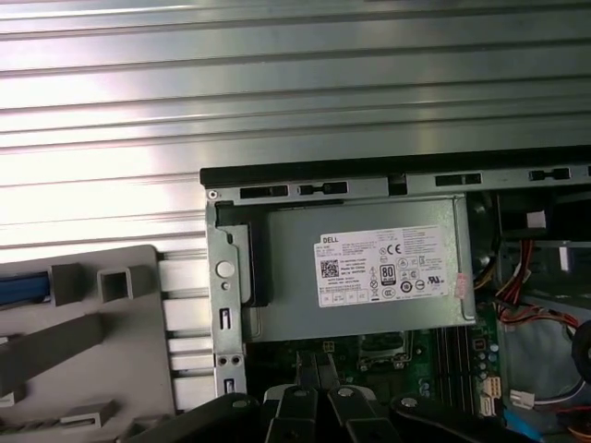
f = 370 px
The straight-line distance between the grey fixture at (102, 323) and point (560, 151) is 15.9 inches.
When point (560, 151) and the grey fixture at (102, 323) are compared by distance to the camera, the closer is point (560, 151).
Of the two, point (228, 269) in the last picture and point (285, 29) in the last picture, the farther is point (285, 29) in the last picture.
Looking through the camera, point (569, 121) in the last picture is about 15.3 inches away.
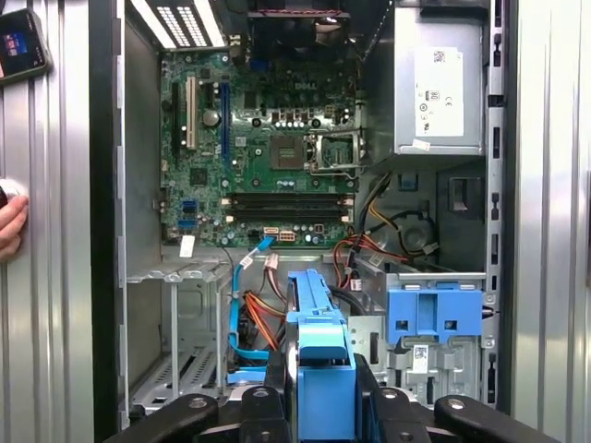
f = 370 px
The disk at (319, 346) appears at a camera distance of 5.1 inches.
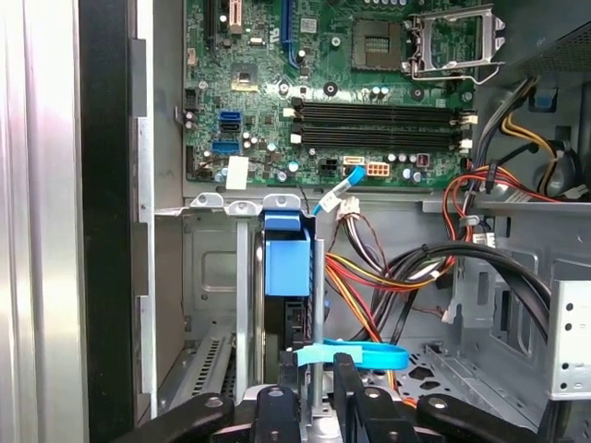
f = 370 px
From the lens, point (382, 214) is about 13.0 inches away.
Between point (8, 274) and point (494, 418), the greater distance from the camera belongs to point (8, 274).
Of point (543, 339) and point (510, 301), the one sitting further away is point (510, 301).
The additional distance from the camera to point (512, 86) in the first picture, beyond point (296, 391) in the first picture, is 10.8 inches.
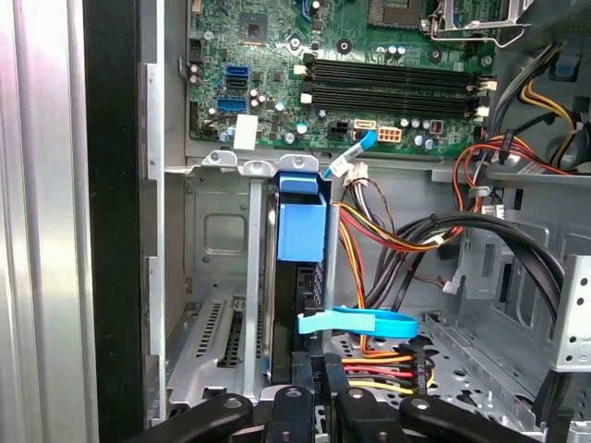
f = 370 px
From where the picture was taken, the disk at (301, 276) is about 6.9 inches away.
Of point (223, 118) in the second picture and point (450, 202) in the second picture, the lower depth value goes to point (450, 202) in the second picture.
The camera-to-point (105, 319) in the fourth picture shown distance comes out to 5.9 inches.
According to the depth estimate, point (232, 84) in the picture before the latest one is 11.9 inches from the camera.
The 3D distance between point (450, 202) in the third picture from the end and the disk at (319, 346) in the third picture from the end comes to 9.5 inches.
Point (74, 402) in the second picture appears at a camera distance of 18.9 inches.
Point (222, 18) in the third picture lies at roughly 11.4 inches from the camera.
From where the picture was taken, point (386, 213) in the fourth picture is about 12.8 inches away.
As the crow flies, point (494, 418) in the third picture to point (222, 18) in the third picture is 12.3 inches.
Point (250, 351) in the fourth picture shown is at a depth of 7.0 inches.
